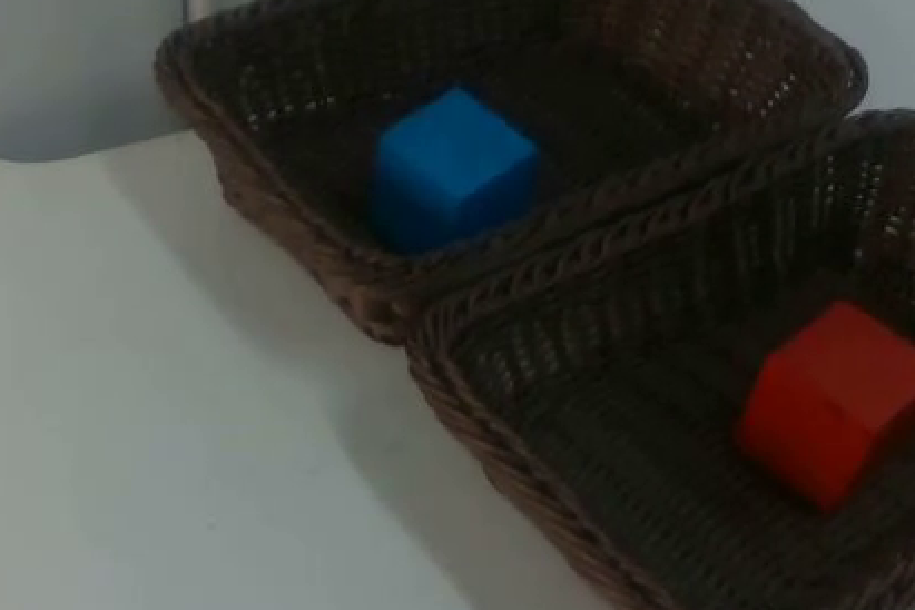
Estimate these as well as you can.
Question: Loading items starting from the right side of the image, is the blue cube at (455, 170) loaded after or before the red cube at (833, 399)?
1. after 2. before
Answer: 1

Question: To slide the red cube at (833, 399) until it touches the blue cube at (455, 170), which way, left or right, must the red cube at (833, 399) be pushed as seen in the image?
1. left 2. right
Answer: 1

